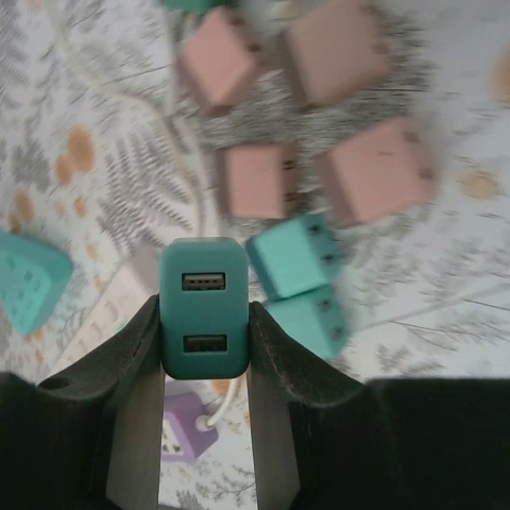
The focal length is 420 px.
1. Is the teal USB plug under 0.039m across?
Yep
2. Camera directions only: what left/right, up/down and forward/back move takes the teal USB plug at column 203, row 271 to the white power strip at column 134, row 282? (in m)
Left 0.059m / down 0.017m / forward 0.210m
